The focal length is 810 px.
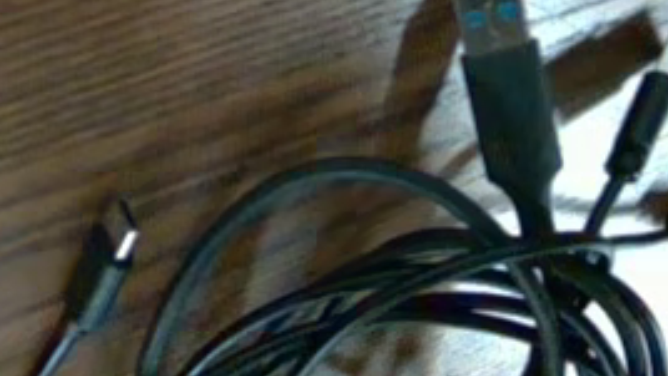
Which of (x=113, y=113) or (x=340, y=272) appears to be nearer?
(x=113, y=113)

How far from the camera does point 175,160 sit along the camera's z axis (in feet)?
0.46

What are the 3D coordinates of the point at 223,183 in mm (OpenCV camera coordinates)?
(-20, -1, 147)

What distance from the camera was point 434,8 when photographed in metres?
0.15

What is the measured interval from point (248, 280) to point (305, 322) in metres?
0.01

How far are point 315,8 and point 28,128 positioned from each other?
0.05 m

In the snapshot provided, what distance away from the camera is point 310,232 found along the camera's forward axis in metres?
0.16

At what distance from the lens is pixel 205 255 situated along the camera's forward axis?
149mm

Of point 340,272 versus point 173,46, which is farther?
point 340,272

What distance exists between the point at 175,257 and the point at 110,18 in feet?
0.16

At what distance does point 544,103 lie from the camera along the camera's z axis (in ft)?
0.49

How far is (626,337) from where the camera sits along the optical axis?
17.6 centimetres

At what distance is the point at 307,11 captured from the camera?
138mm

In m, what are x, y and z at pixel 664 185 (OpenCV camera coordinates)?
(0.083, -0.001, 0.205)

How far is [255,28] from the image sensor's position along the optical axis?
0.444ft

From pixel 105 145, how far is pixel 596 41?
0.340 feet

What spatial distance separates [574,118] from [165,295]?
0.314 ft

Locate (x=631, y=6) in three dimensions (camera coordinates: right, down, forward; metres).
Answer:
(0.063, -0.039, 0.171)

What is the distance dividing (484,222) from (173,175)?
0.197 ft

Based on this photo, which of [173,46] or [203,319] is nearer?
[173,46]

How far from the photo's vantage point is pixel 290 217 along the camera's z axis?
0.16 m
